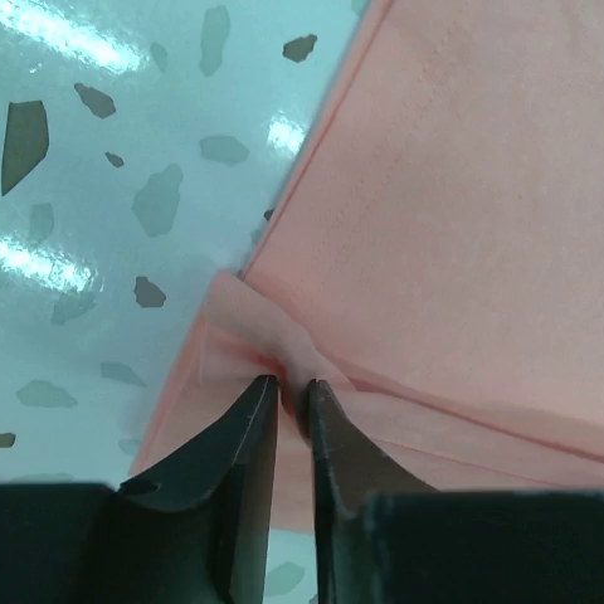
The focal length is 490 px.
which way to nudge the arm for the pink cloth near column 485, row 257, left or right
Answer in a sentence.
For alignment with the pink cloth near column 485, row 257, the direction of travel is right.

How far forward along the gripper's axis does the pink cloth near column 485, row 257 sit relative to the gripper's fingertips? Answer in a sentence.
In the gripper's forward direction, the gap from the tips to the pink cloth near column 485, row 257 measures 0.044 meters.

